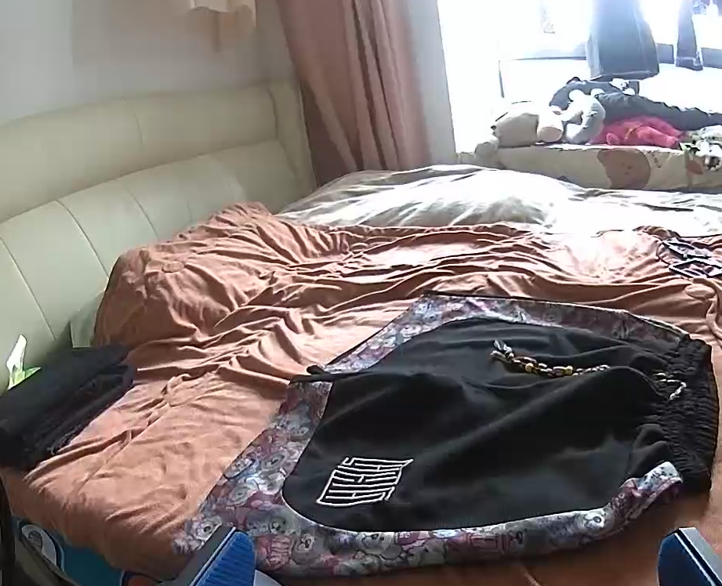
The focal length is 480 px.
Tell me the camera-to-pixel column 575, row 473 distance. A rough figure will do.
0.3 metres.
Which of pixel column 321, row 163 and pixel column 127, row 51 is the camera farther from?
Pixel column 321, row 163 sits farther back.
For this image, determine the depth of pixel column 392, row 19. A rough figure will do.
Somewhere near 1.8 metres.
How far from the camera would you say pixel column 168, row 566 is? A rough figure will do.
Around 0.4 metres.
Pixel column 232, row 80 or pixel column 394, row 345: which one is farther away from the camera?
My answer is pixel column 232, row 80.
